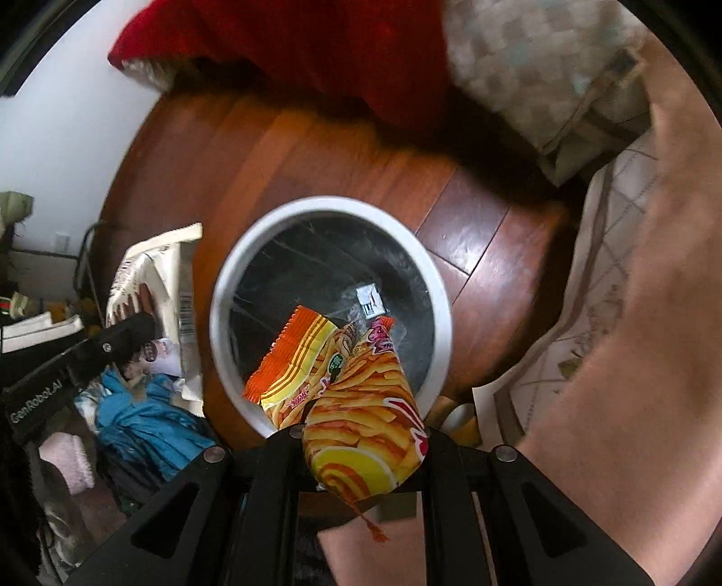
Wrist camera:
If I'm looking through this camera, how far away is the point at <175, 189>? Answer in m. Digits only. 0.705
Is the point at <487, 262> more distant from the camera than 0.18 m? Yes.
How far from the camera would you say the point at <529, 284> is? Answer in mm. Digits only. 414
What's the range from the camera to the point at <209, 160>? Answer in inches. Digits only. 26.0
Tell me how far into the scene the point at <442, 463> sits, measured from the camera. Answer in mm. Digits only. 68
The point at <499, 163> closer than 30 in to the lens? Yes.
